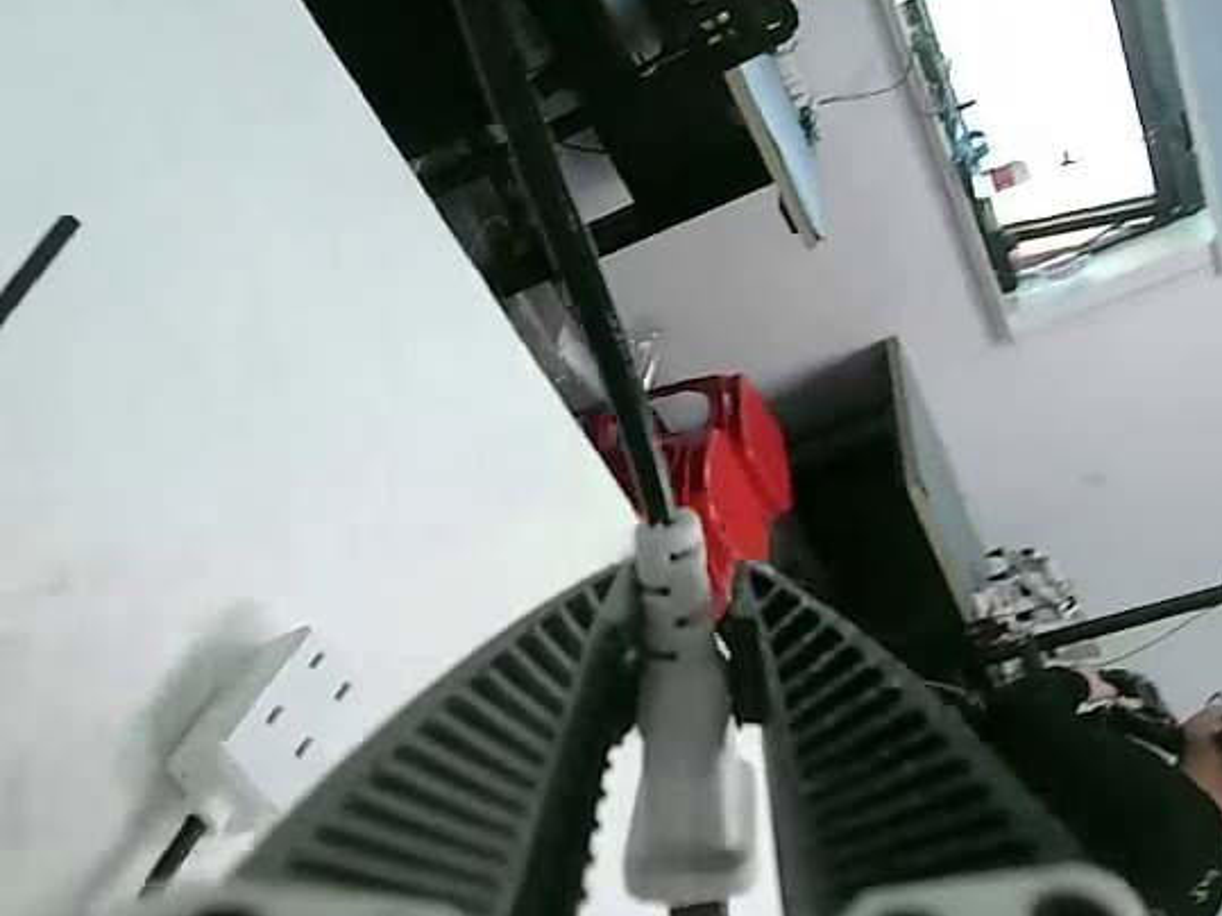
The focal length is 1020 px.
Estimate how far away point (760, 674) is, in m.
0.108
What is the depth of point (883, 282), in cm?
221.3
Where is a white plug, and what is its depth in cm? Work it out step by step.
Location: (264, 742)
Edges: (192, 811), (339, 663)
Size in pixels = sqrt((339 - 192)^2 + (811 - 663)^2) = 209 px
Real size: about 5.7 cm
Distance = focal length * real size / size in pixels = 1020 * 5.7 / 209 = 27.8 cm
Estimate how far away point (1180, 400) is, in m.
2.299
